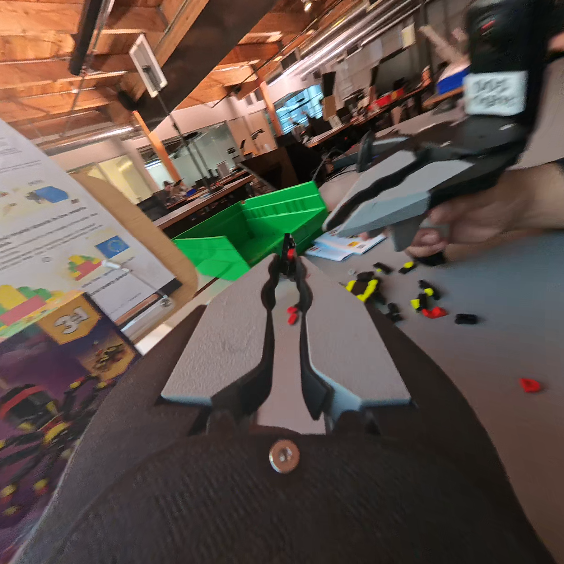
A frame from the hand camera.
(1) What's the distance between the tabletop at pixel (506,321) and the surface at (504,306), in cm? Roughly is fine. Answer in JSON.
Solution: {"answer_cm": 2}
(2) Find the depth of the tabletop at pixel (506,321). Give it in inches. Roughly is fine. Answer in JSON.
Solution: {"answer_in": 7}
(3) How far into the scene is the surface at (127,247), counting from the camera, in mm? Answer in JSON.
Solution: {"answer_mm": 346}
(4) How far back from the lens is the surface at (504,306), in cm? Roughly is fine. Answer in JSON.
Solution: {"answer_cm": 20}
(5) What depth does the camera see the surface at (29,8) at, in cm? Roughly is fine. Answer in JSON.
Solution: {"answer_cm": 308}
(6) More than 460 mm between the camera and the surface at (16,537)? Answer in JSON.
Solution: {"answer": false}
